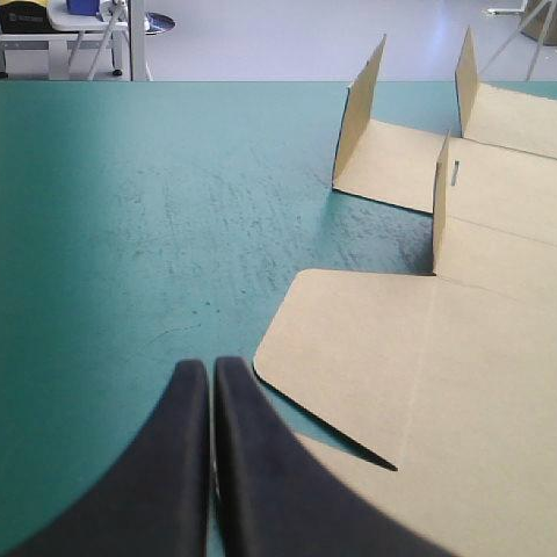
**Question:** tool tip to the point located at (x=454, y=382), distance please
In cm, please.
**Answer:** 29.5 cm

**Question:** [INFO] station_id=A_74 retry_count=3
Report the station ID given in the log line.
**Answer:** A_74

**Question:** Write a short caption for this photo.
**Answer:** Unfolded cardboard on a green tabletop

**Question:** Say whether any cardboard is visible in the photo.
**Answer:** Yes, there is.

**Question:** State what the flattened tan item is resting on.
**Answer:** The tan cardboard is on the green tabletop.

